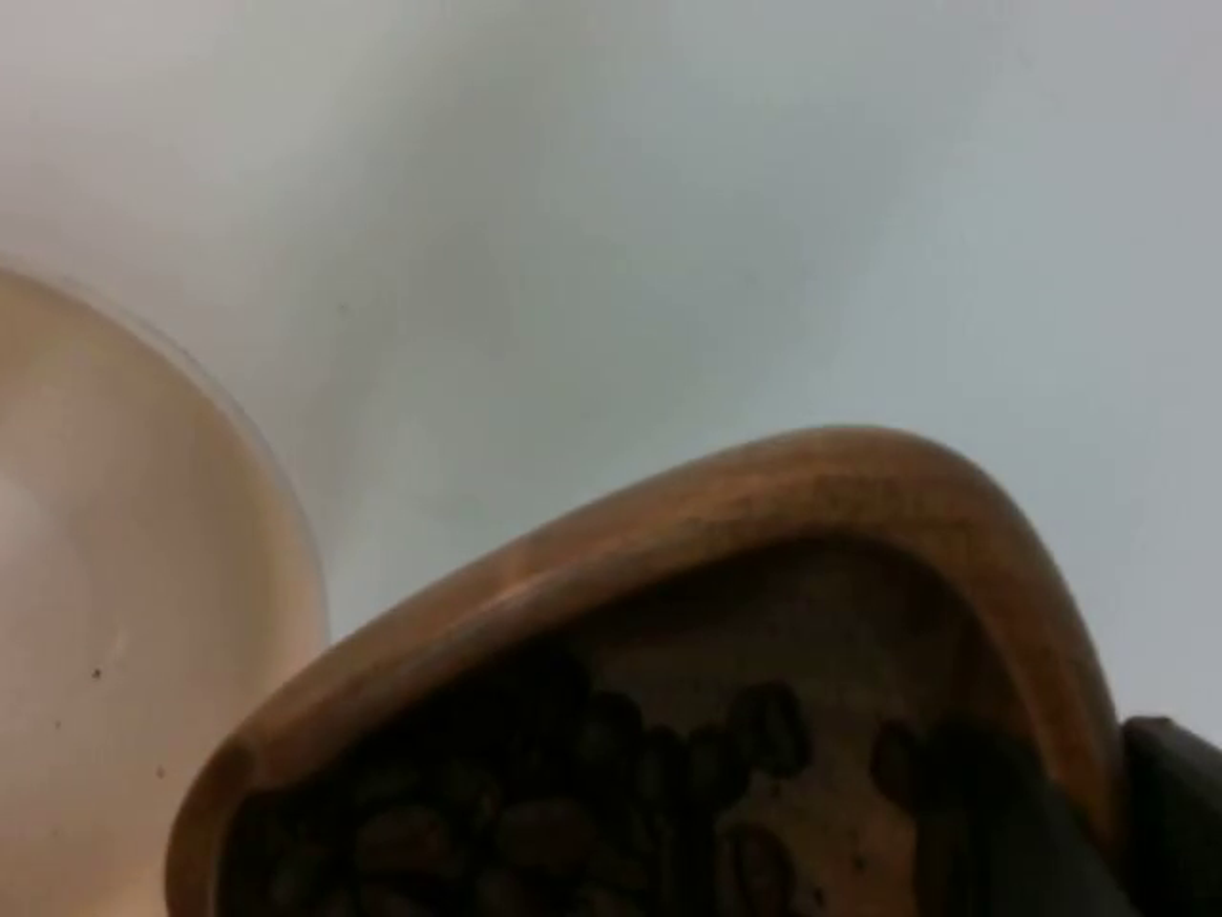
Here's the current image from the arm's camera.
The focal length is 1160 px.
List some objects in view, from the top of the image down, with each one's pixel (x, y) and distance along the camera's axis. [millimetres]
beige bowl: [159, 579]; 299 mm
coffee bean: [898, 761]; 124 mm
coffee bean: [377, 784]; 129 mm
coffee bean: [468, 789]; 131 mm
coffee bean: [558, 835]; 131 mm
coffee bean: [407, 837]; 129 mm
coffee bean: [610, 866]; 132 mm
coffee bean: [755, 872]; 130 mm
coffee bean: [302, 875]; 128 mm

